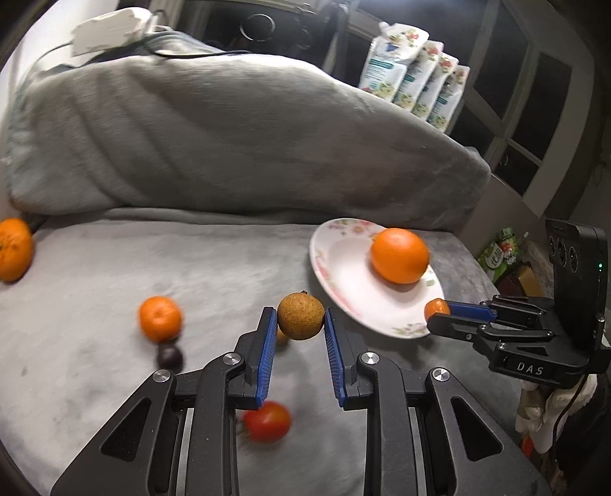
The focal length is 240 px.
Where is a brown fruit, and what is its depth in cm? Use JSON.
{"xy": [300, 310], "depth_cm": 11.8}
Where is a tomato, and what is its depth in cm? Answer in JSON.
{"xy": [268, 424], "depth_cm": 11.8}
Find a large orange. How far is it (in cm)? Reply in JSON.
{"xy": [400, 255], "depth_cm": 24.8}
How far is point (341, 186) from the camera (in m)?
0.291
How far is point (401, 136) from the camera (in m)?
0.267
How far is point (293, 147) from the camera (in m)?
0.234
